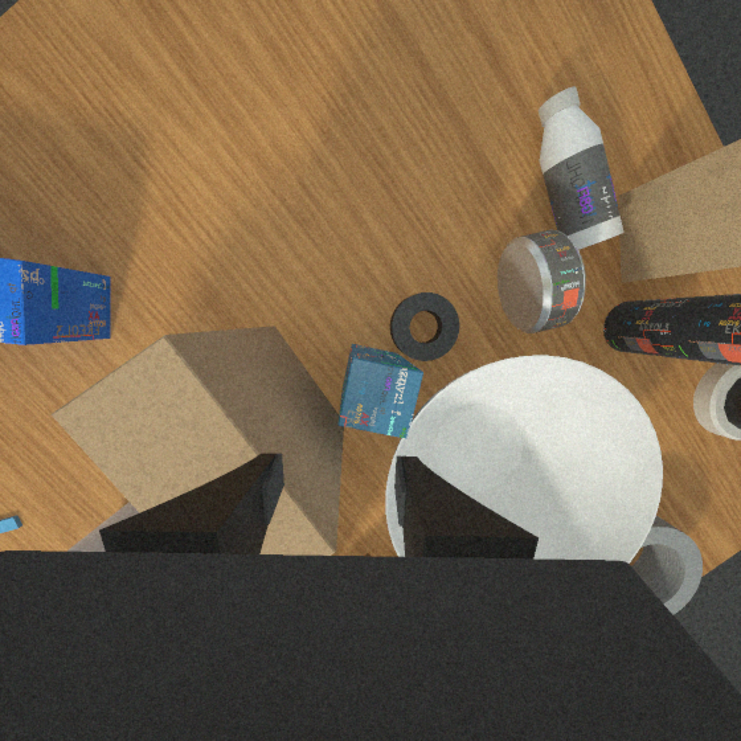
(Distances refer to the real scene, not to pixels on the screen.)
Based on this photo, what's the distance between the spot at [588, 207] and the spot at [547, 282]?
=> Approximately 9.5 centimeters
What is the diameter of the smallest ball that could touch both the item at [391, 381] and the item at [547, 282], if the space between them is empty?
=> Approximately 11.3 centimeters
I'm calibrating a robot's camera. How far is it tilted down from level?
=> Approximately 81°
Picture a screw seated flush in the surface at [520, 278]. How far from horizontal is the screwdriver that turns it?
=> Approximately 0°
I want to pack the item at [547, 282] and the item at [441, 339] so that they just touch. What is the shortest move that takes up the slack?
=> Approximately 4.9 centimeters
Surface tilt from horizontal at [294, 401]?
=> Approximately 90°
